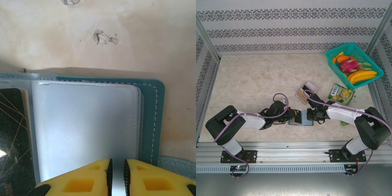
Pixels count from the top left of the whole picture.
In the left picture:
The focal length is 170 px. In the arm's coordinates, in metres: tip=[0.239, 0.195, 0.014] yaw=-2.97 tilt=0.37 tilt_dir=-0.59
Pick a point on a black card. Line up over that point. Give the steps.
Black card: at (1, 140)
Going straight down, the gripper lands at: (120, 165)
Offset right in the image ≈ -0.068 m
Offset up in the image ≈ 0.014 m
Image right, in the arm's axes = (cos(yaw), sin(yaw)) = (cos(-2.97), sin(-2.97)) = (-0.985, -0.171)
Image up, in the arm's axes = (-sin(yaw), cos(yaw)) = (0.171, -0.985)
Move = offset right × image right + offset up × image up = -0.068 × (-0.985, -0.171) + 0.014 × (0.171, -0.985) = (0.069, -0.002) m
New position = tip + move = (0.239, 0.195) + (0.069, -0.002) = (0.308, 0.193) m
Length of the move = √(0.069² + (-0.002)²) = 0.069 m
Lined up already (within 0.02 m)? 0.069 ≥ 0.02, so no
